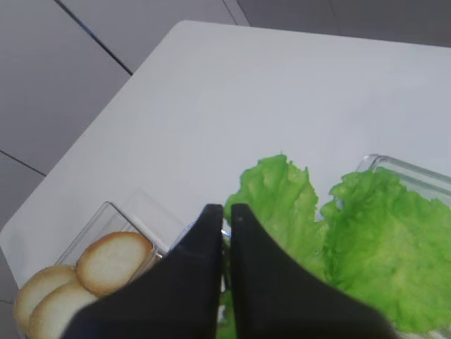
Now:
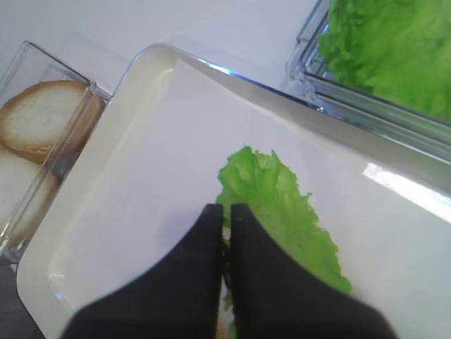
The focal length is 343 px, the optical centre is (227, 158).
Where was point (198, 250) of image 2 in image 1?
on the gripper
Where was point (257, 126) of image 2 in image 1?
hidden
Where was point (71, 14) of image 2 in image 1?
[140, 174]
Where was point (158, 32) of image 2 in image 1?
[204, 204]
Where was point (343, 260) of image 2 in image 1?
out of view
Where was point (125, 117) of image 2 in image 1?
hidden
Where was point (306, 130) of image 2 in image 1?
hidden
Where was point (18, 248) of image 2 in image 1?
out of view
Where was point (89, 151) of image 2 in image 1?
hidden
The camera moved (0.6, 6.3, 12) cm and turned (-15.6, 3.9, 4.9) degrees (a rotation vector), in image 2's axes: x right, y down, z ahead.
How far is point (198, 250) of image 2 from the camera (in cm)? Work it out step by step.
Match in image 1: it moves with the camera, so can't triangulate
Depth ≈ 8.4 cm
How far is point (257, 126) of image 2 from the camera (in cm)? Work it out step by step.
Match in image 1: hidden, so can't triangulate
Depth ≈ 26.0 cm
